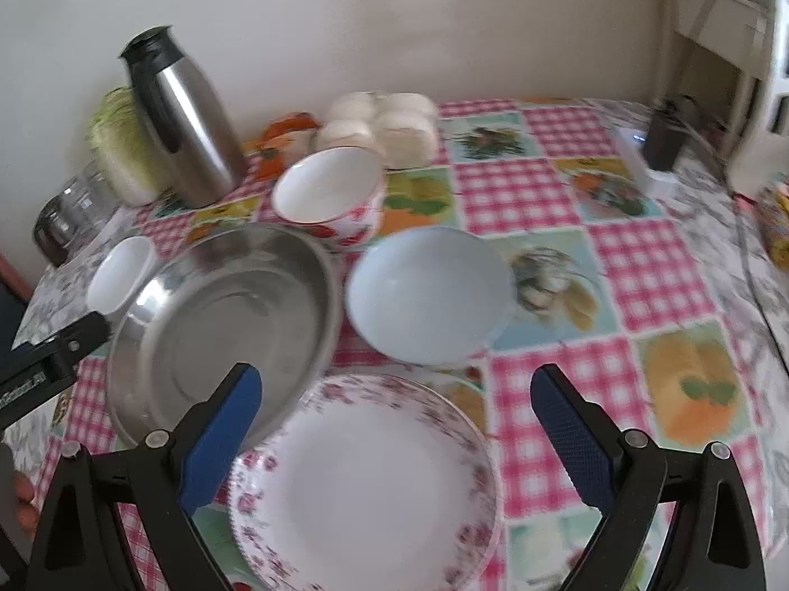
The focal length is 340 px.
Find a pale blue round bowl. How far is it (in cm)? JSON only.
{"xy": [429, 294], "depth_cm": 26.1}
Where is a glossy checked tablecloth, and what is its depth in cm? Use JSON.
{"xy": [647, 250], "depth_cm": 27.5}
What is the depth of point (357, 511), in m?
0.187
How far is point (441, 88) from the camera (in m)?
0.518
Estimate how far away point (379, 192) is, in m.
0.298
